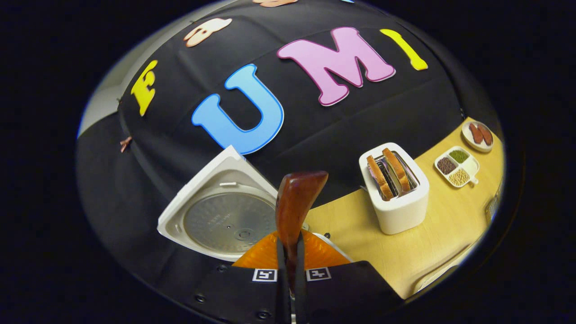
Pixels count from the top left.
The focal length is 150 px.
Estimate the distance between the camera and the wooden spoon @ column 294, row 205.
a: 39.9 centimetres b: 24.5 centimetres c: 9.3 centimetres d: 15.1 centimetres
=> c
Who's closer to the camera, the surface at column 352, row 67 or the surface at column 283, row 271?
a: the surface at column 283, row 271 b: the surface at column 352, row 67
=> a
What's the depth to the surface at column 320, row 111?
a: 26.8 centimetres b: 43.6 centimetres
=> b
Determine the distance from the wooden spoon @ column 294, row 205 to the surface at column 302, row 189.
=> 1.4 centimetres
Any idea how far the surface at column 320, row 111 is from the surface at column 169, row 146?
a: 40.1 centimetres b: 65.0 centimetres
=> b
